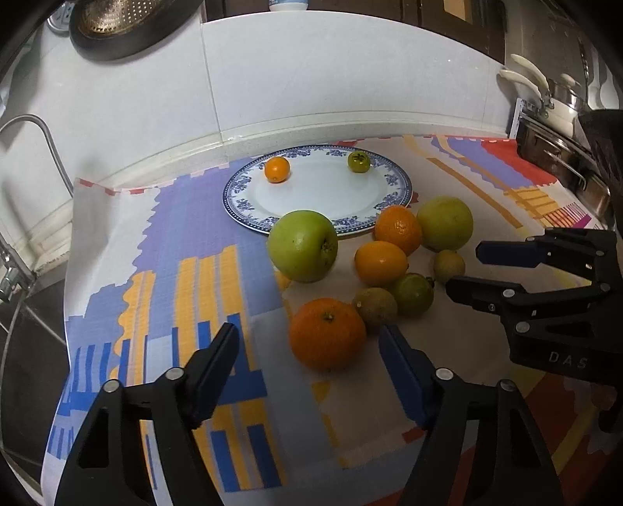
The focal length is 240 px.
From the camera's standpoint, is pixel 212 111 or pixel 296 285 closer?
pixel 296 285

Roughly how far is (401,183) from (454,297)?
165 mm

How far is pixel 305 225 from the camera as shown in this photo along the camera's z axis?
152mm

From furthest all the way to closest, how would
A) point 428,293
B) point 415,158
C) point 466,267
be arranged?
point 415,158 → point 466,267 → point 428,293

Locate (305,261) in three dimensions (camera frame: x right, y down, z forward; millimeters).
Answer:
(-2, -2, 152)

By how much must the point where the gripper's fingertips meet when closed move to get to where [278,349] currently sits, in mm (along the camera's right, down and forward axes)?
(-18, 18, 11)

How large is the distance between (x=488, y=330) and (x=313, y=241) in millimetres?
143

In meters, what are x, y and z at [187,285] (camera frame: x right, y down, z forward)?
(-0.102, 0.018, 0.182)

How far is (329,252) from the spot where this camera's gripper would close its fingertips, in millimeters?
55

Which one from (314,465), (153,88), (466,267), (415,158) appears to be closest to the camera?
(314,465)

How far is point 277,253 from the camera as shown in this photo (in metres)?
0.155

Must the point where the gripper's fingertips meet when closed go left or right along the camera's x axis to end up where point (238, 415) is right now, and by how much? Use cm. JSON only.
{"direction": "left", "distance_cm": 4.0}

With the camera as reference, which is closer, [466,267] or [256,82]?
[466,267]

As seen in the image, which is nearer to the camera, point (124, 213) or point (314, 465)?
point (314, 465)

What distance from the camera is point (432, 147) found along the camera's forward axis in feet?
1.210

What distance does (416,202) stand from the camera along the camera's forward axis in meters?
0.244

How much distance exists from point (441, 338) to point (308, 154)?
300 mm

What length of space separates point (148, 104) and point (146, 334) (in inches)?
12.40

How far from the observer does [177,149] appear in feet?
0.974

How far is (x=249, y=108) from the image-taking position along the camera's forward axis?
0.959 ft

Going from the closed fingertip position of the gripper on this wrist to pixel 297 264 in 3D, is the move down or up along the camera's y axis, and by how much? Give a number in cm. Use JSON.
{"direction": "up", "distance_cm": 3.5}

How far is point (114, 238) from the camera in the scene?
249 millimetres

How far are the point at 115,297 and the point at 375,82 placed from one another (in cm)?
47.1

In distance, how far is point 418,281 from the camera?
0.142 m

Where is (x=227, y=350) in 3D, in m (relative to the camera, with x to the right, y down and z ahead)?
(-0.035, 0.037, 0.094)

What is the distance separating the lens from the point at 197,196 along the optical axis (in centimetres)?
28.4

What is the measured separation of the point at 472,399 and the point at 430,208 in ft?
0.508
